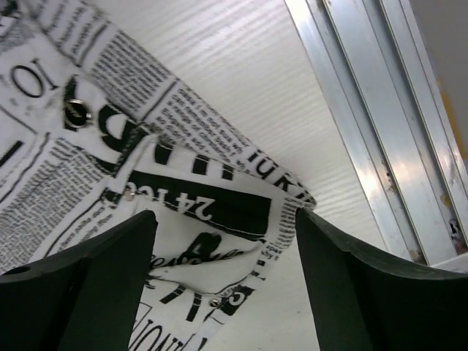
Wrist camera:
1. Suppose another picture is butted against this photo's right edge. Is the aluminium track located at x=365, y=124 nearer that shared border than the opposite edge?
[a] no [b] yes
b
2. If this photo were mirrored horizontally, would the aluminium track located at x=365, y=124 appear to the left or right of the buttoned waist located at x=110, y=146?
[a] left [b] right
a
